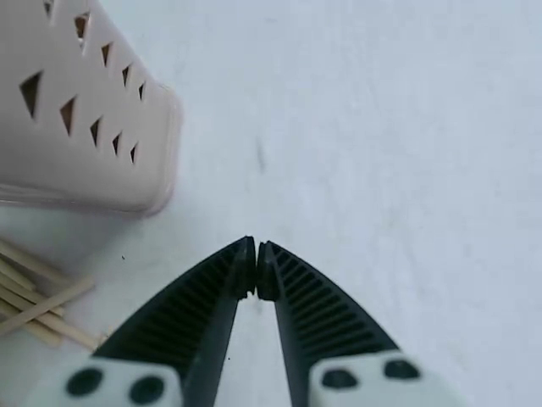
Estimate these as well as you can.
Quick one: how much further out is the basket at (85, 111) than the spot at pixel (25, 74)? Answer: 3 centimetres
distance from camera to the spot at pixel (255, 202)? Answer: 21 centimetres
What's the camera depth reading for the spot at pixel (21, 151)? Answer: 10 centimetres
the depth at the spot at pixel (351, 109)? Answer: 22 centimetres
